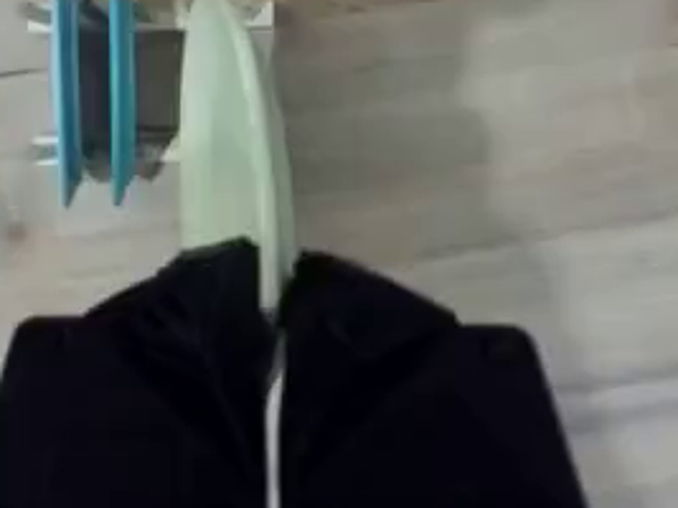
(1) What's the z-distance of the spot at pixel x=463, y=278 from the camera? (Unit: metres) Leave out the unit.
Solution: 0.514
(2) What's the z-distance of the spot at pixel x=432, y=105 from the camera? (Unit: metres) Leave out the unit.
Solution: 0.496
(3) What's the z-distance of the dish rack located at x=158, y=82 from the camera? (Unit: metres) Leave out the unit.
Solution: 0.481
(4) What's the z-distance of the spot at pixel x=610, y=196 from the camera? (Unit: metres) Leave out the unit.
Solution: 0.513
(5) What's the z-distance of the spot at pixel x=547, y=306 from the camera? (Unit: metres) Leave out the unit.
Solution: 0.521
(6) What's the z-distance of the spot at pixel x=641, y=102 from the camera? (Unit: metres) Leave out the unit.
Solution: 0.505
